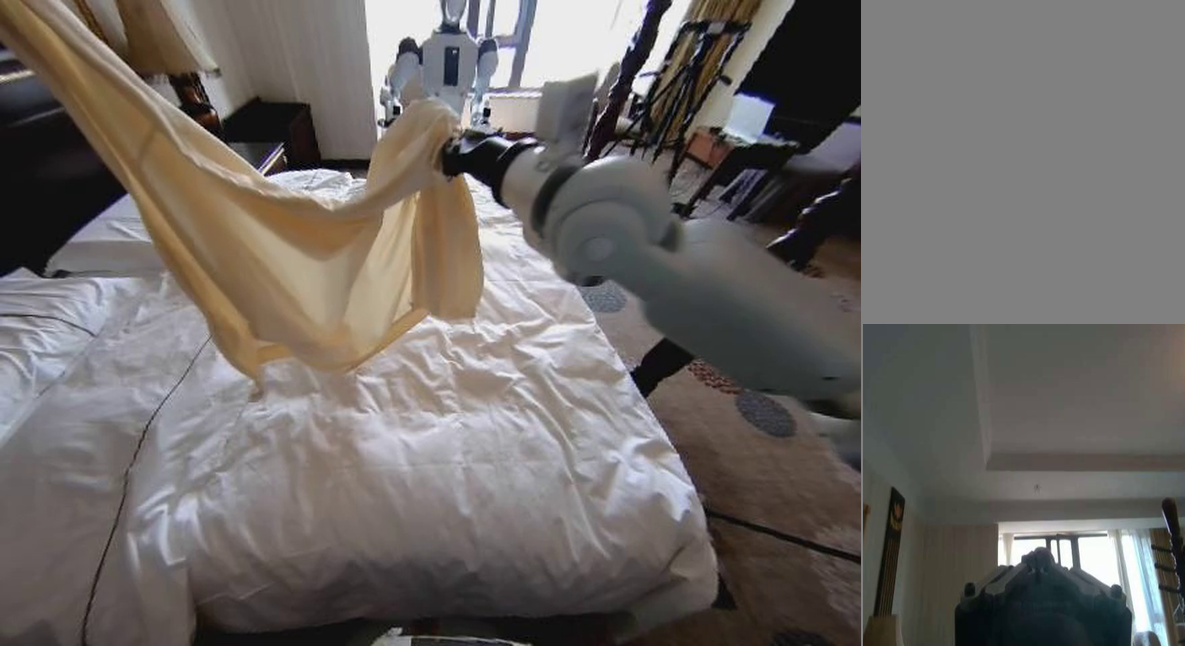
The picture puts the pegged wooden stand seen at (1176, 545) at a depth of 4.6 ft.
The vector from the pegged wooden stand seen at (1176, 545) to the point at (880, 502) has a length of 8.3 ft.
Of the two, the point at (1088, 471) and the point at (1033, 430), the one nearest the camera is the point at (1033, 430).
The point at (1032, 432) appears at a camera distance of 7.9 ft.
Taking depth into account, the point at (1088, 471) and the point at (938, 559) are 8.0 ft apart.
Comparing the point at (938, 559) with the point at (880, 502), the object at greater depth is the point at (938, 559).
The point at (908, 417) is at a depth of 6.2 ft.
